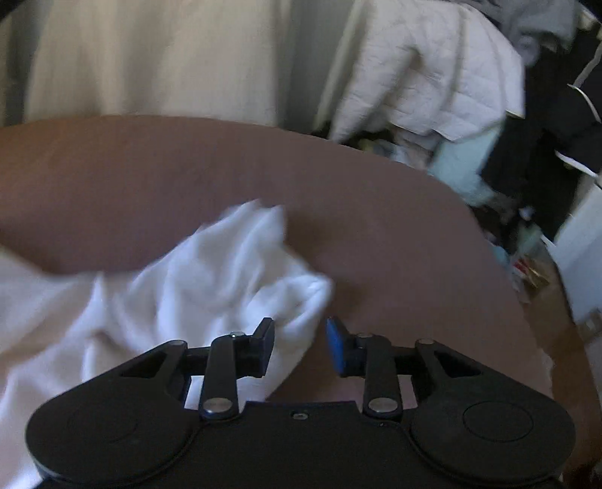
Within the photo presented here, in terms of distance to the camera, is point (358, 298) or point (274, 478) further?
point (358, 298)

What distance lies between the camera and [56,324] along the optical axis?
0.167 meters

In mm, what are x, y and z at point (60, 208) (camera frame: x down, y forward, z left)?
(-63, 242, 274)

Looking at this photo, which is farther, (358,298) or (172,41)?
(172,41)

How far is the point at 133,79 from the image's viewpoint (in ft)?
1.521

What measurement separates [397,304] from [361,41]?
64.4 cm

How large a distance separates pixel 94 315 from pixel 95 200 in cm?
16.1

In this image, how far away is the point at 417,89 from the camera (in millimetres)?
595

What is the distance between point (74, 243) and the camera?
0.224 meters

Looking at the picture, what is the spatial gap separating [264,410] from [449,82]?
2.594 feet

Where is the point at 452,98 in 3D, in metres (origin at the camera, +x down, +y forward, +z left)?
(-0.439, 0.585, -0.418)

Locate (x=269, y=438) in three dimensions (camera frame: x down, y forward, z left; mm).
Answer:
(35, 49, 5)

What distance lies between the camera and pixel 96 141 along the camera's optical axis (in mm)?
334

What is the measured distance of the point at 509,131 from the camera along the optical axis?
56.6cm

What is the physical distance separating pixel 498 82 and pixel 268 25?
23.04 inches

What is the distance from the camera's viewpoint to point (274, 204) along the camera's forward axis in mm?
332

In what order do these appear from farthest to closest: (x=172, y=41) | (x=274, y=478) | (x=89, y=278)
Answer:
(x=172, y=41) → (x=89, y=278) → (x=274, y=478)

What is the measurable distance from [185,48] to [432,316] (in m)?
0.671

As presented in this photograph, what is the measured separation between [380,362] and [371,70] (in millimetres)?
703

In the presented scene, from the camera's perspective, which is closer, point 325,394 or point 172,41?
point 325,394

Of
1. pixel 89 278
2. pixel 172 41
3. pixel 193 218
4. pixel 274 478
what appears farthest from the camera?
pixel 172 41

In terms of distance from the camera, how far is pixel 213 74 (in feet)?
1.646

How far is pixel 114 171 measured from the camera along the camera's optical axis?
302 mm
